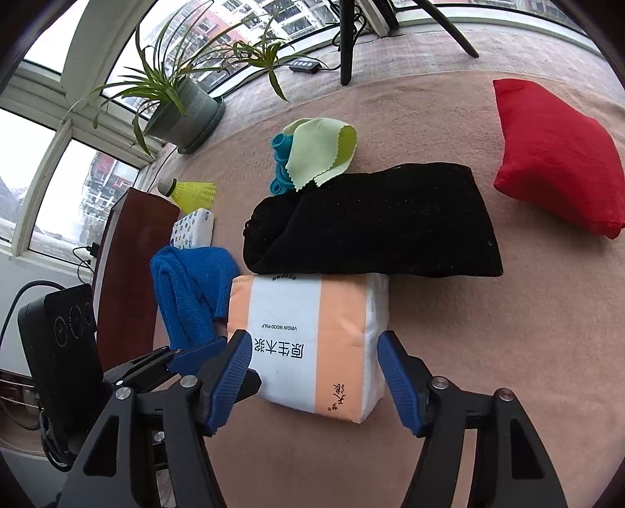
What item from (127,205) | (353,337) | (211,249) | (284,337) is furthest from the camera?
(127,205)

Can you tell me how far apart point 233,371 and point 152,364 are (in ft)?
0.395

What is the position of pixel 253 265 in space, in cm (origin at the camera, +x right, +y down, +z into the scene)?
(-4.1, -0.4, 16.3)

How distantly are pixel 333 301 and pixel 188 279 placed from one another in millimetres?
164

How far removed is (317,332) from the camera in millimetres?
126

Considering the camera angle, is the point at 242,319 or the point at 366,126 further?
the point at 366,126

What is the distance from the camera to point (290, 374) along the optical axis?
0.129 metres

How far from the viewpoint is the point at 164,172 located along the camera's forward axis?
483 mm

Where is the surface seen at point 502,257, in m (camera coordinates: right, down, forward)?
(0.120, -0.009, 0.119)

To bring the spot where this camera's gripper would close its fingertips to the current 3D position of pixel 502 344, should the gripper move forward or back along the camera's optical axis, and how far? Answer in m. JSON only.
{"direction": "back", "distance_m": 0.021}

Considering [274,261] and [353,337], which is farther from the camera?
[274,261]

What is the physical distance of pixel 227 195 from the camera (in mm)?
282

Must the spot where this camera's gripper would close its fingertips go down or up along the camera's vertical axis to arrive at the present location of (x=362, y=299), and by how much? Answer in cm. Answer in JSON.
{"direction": "up", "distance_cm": 2.2}

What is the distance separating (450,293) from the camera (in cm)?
13.4

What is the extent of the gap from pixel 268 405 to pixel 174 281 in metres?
0.147

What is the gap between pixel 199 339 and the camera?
0.697ft

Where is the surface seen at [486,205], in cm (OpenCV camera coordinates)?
(11.8, -4.5, 12.9)

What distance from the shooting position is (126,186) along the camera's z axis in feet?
1.859

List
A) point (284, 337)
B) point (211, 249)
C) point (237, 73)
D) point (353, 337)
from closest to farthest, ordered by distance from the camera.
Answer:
point (353, 337) → point (284, 337) → point (211, 249) → point (237, 73)

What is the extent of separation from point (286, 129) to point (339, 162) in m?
0.101

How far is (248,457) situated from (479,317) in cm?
23.6

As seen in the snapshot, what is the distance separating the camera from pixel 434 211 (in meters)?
0.113

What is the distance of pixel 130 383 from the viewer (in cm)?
12.7

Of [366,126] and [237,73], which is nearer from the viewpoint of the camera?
[366,126]

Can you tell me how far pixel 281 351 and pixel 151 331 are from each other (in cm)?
30.9

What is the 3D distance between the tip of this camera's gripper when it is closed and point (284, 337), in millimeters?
20

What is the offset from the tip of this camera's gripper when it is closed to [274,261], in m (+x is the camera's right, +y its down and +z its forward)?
(-0.026, -0.043, 0.020)
